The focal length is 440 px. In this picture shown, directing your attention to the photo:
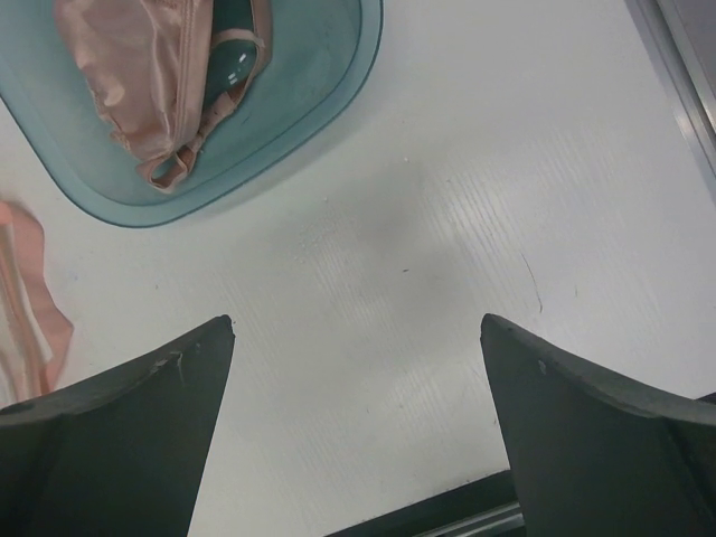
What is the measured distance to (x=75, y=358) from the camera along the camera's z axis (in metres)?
0.39

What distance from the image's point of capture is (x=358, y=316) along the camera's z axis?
1.152 feet

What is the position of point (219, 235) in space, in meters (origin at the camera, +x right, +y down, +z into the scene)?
(-0.115, -0.032, 0.360)

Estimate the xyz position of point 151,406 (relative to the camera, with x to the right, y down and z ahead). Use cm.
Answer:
(-4.4, 2.8, 9.2)

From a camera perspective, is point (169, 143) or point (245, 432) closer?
point (169, 143)

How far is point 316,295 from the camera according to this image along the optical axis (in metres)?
0.35

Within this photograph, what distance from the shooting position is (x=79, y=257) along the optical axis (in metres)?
0.38

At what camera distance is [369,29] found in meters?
0.25

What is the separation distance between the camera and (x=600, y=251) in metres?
0.32

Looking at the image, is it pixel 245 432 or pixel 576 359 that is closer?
pixel 576 359

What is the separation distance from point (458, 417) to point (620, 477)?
29.2cm

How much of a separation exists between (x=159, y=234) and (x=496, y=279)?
0.913 ft

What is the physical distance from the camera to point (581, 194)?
0.32 meters

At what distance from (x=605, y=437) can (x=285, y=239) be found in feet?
0.99

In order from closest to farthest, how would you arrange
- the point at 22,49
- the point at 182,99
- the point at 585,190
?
the point at 182,99, the point at 585,190, the point at 22,49

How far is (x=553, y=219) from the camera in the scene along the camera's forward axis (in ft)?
1.06

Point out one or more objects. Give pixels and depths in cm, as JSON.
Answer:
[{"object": "basin", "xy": [274, 106], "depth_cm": 34.3}, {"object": "bag", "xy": [22, 302], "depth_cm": 39.3}]

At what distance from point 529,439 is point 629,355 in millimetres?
269
